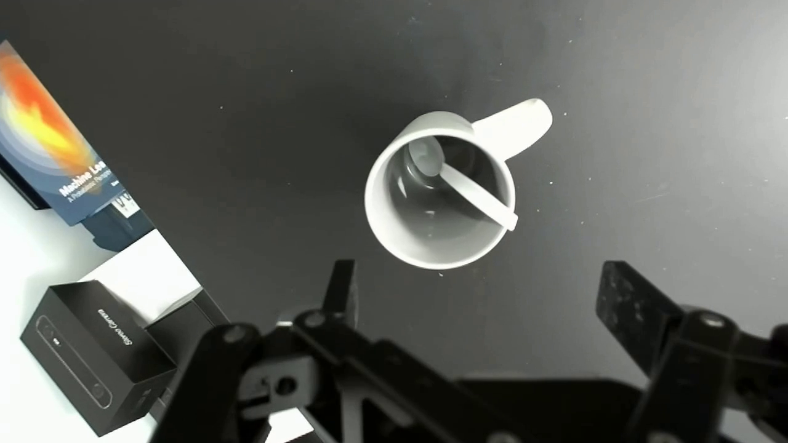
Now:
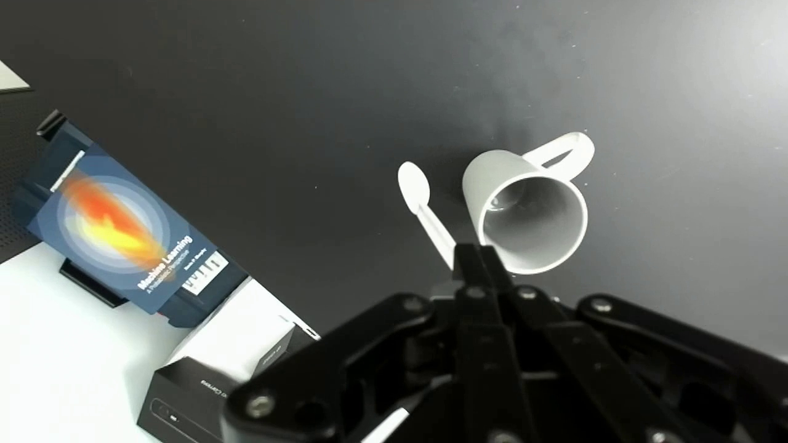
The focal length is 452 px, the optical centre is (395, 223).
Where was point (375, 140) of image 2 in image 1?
[301, 65]
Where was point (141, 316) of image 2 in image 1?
[62, 226]
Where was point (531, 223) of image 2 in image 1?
[462, 211]
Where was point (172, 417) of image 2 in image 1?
[55, 340]
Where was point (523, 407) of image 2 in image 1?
on the gripper
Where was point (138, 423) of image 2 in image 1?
[21, 337]
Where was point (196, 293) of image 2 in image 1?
[126, 215]
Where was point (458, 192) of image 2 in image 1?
hidden
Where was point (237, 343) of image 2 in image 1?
[153, 279]
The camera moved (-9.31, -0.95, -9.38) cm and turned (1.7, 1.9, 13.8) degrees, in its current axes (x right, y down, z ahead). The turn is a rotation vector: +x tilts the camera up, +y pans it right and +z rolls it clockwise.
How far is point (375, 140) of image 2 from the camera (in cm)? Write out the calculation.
In image 1: (301, 65)
Lens distortion: small
Without the rotation = (301, 65) rotated by (-1.7, -1.9, -13.8) degrees = (253, 107)
Disparity in x = 253 - 375 = -122 px
Pixels from centre = 253 - 395 = -142 px
Depth = (focal length × move right - pixels from centre × move ahead) / disparity = (452 × (-9.31) - (-142) × (-9.38)) / (-122) = (-4208.12 - 1331.96) / (-122) = -5540.08 / (-122) = 45.4 cm
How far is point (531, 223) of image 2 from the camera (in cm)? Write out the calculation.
In image 1: (462, 211)
Lens distortion: small
Without the rotation = (462, 211) rotated by (-1.7, -1.9, -13.8) degrees = (444, 211)
Disparity in x = 444 - 531 = -87 px
Pixels from centre = 444 - 395 = 49 px
Depth = (focal length × move right - pixels from centre × move ahead) / disparity = (452 × (-9.31) - 49 × (-9.38)) / (-87) = (-4208.12 - (-459.62)) / (-87) = -3748.5 / (-87) = 43.1 cm
